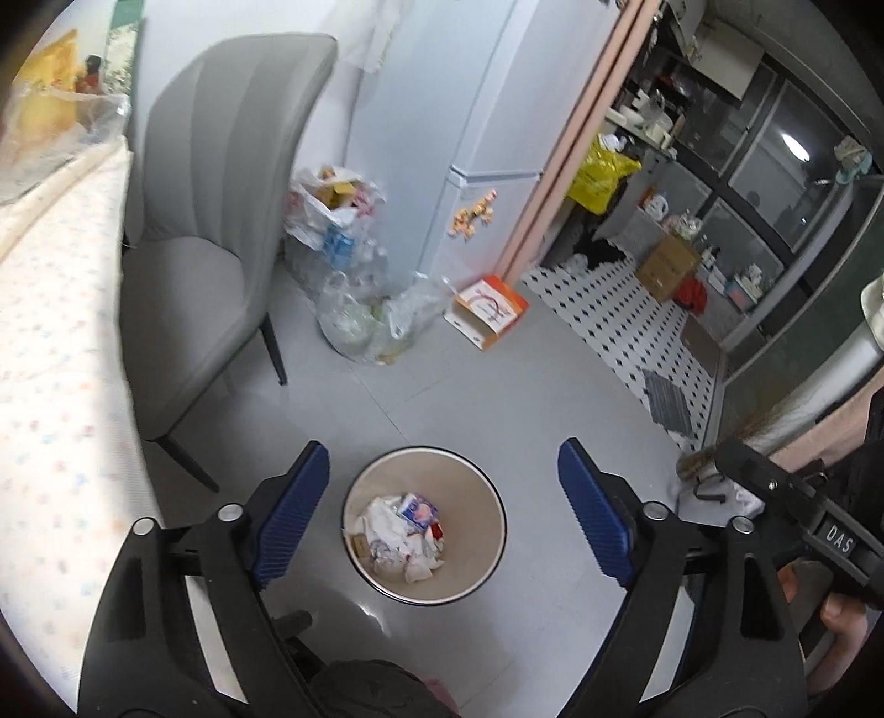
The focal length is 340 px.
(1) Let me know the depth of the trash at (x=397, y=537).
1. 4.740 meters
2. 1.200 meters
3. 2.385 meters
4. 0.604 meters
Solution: 4
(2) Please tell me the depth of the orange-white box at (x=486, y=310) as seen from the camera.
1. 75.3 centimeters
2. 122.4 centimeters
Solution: 2
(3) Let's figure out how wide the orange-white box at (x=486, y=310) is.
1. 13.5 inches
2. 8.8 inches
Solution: 2
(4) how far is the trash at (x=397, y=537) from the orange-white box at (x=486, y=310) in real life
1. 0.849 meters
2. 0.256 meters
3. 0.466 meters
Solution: 1
